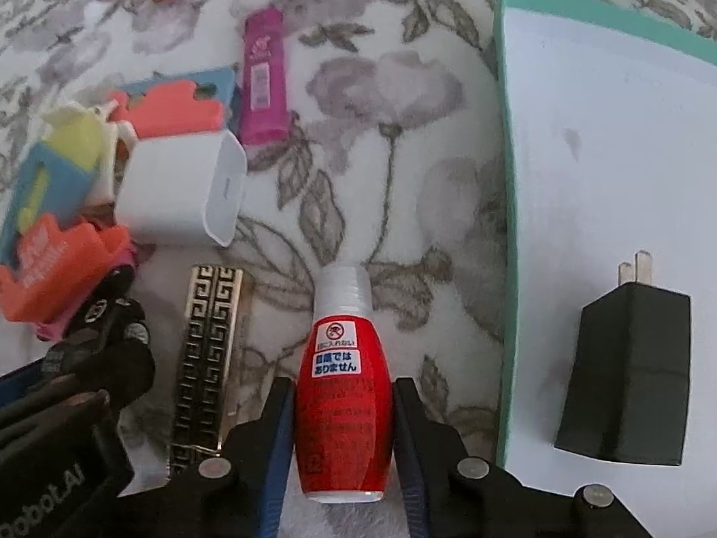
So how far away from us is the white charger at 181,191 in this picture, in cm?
14.2 cm.
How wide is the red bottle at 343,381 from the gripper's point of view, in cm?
It measures about 2.6 cm.
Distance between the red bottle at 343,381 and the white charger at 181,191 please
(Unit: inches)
That's roughly 3.5 in.
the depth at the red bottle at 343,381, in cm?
The camera is 10.9 cm from the red bottle at 343,381.
